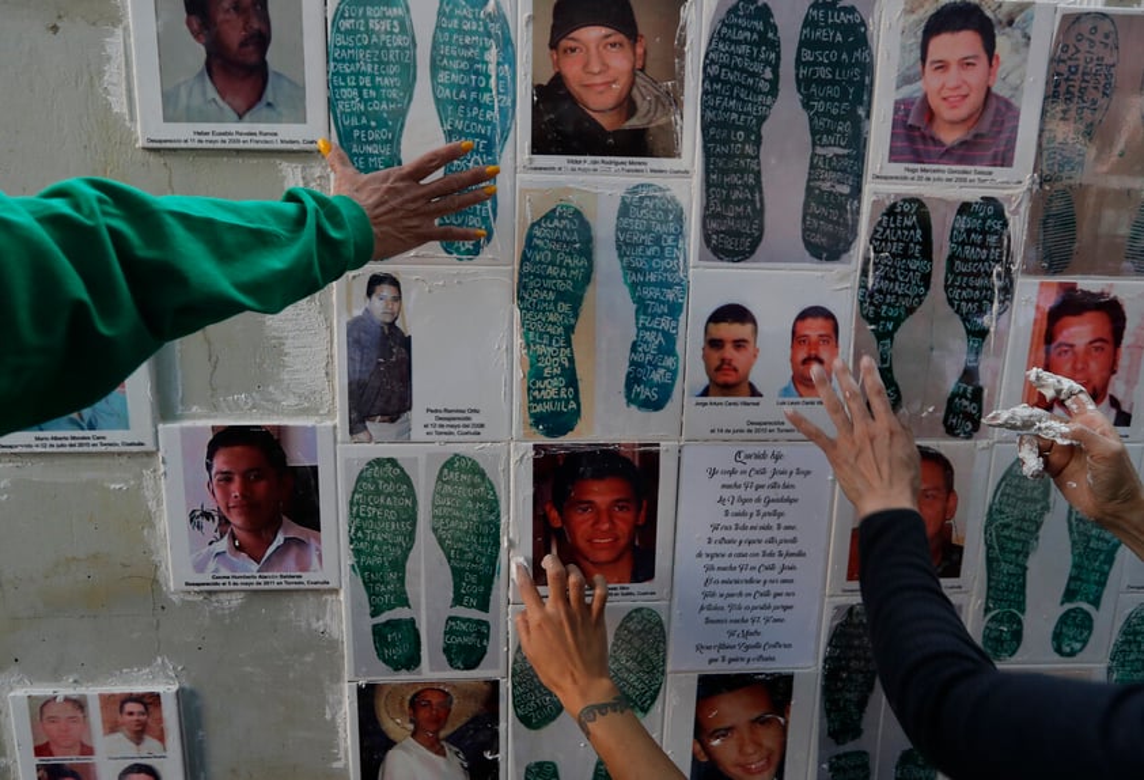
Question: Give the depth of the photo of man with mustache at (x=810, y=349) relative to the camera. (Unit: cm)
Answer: approx. 101.0 centimetres

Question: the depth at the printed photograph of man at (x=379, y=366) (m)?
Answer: approx. 0.976 metres

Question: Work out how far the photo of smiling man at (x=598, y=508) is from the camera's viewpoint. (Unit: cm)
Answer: approx. 103.0 centimetres

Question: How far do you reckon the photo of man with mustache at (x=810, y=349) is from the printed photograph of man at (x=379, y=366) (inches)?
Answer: approx. 18.2 inches

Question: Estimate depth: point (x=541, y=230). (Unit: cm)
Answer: approx. 96.4 centimetres

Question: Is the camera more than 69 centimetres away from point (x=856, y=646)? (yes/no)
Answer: yes

